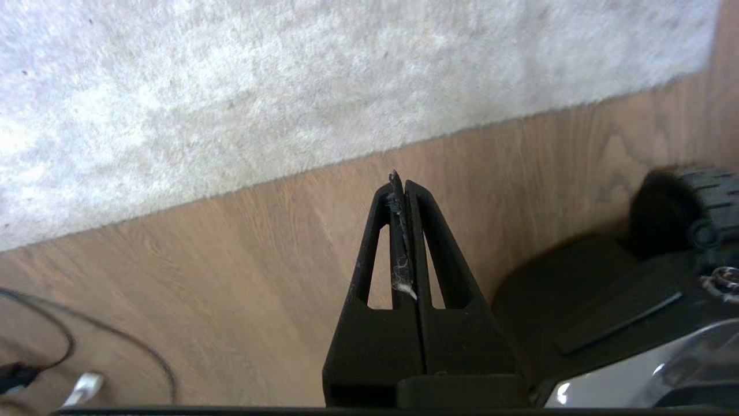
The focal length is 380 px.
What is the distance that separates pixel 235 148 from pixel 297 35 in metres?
0.161

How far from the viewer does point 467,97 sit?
1.411 feet

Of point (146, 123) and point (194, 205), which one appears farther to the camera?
point (194, 205)

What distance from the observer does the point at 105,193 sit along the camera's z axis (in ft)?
1.714

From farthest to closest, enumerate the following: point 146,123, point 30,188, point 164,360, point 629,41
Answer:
point 164,360, point 30,188, point 146,123, point 629,41

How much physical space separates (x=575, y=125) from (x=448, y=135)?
0.156 meters

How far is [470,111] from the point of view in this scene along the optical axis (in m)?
0.438

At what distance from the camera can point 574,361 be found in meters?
0.354

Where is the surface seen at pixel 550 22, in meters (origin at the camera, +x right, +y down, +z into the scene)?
(0.186, -0.196, 0.384)

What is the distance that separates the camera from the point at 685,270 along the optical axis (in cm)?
33.7

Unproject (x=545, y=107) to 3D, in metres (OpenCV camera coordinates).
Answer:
(0.203, -0.121, 0.431)

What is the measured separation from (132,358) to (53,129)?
0.494 meters

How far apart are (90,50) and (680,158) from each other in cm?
72.2

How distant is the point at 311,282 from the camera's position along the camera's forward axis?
0.619 m

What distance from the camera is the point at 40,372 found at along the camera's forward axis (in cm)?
78.4

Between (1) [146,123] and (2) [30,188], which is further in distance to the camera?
(2) [30,188]

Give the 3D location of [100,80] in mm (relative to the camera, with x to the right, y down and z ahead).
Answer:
(-312, -153, 431)

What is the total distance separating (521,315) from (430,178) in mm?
212

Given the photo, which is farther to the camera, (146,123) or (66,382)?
(66,382)

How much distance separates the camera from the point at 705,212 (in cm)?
39.5

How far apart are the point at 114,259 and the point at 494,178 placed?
0.599 metres

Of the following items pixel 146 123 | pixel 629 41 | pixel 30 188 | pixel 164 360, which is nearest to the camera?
pixel 629 41

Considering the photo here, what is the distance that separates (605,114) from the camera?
0.452 m
